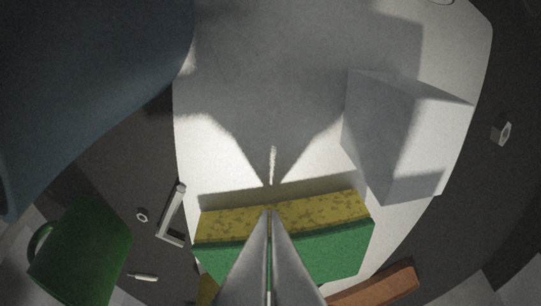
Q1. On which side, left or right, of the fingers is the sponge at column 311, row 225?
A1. right

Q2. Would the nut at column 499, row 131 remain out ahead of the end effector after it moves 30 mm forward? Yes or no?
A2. no

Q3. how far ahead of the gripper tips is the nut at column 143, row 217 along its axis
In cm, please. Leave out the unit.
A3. 1.5

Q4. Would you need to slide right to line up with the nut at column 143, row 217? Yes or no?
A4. no

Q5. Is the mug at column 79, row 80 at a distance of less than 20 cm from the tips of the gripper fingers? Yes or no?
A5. yes

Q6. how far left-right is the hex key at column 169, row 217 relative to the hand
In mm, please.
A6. 72 left

